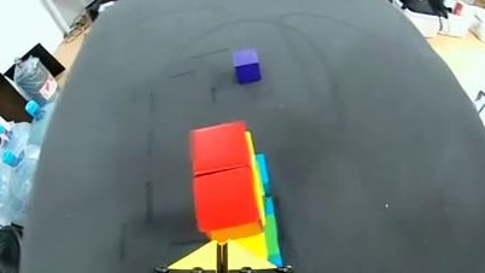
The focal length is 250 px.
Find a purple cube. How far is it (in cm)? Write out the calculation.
Position in the image: (245, 59)
Endpoints: (244, 49), (249, 83)
Size in pixels = √((249 - 244)² + (83 - 49)²) = 34 px
Actual size ≈ 4.4 cm
Depth = focal length × actual size / size in pixels = 250 × 4.4 / 34 = 32.4 cm
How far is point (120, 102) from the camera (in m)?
0.357
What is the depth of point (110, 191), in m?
0.280
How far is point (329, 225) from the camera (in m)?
0.213
